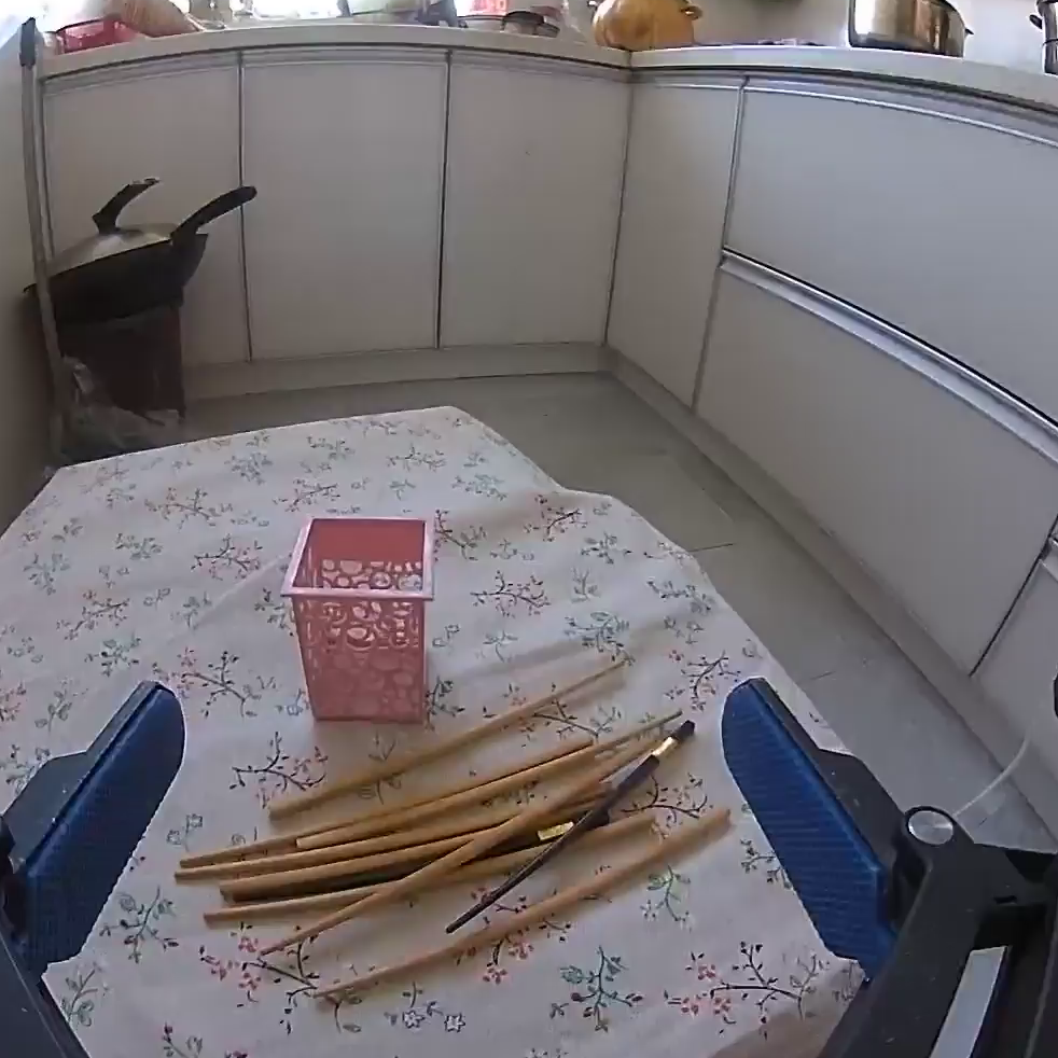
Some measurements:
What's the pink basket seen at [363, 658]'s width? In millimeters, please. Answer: 67
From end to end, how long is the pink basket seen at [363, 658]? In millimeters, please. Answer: 119
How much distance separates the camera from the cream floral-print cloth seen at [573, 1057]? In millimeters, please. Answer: 211
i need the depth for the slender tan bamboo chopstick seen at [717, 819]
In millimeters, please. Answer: 317
